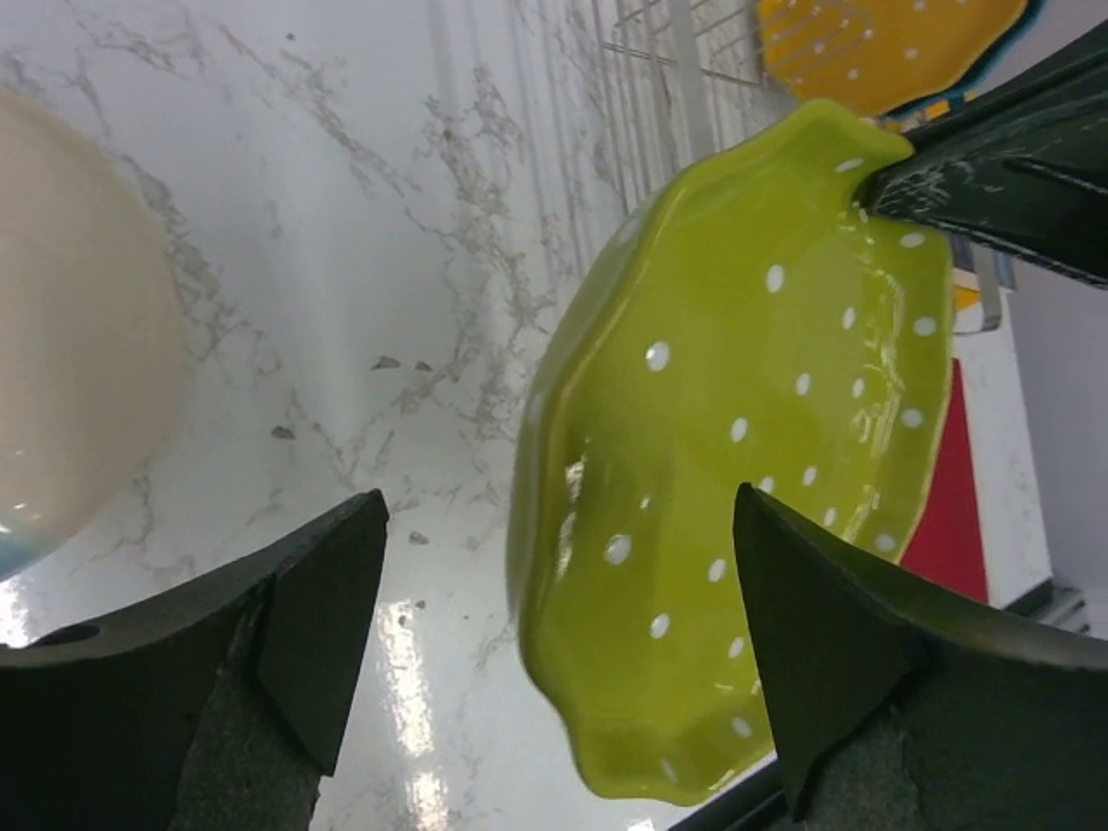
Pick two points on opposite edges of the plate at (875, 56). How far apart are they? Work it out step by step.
Actual size ≈ 14.8 cm
Edge pixels: (764, 57), (980, 57)
Size in pixels = 980 - 764 = 216 px
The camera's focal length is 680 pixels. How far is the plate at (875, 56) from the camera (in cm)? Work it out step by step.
Depth = focal length · actual size / size in pixels = 680 · 14.8 / 216 = 46.6 cm
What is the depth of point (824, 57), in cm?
49.9
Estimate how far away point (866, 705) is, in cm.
8.1
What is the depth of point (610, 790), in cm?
16.4
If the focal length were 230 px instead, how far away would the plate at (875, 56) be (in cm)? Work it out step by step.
Depth = focal length · actual size / size in pixels = 230 · 14.8 / 216 = 15.8 cm
